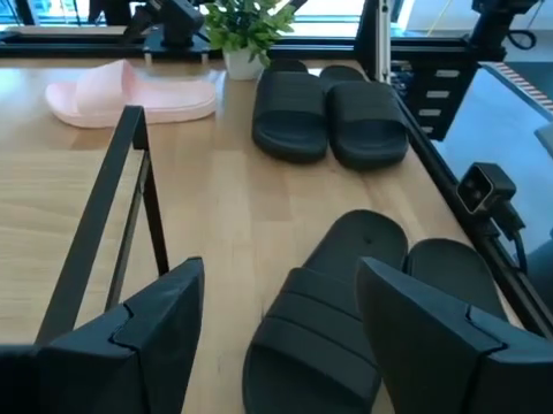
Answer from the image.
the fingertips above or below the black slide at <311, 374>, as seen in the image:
above
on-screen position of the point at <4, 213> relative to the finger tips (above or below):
above
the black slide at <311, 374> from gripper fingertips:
6.8in
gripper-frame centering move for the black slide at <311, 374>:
right: 1.6in; down: 5.3in
